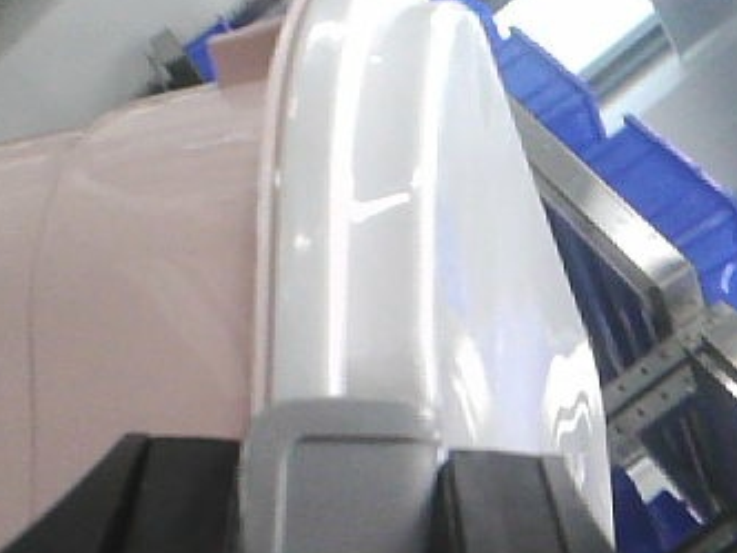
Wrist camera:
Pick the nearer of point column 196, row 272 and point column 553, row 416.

point column 196, row 272

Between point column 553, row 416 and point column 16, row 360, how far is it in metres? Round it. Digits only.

0.11

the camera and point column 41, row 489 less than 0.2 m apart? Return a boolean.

True

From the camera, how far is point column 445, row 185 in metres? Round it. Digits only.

0.14

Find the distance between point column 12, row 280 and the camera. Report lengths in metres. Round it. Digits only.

0.15

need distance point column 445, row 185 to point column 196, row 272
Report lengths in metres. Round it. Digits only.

0.03

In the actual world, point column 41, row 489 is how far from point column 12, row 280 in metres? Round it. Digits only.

0.03

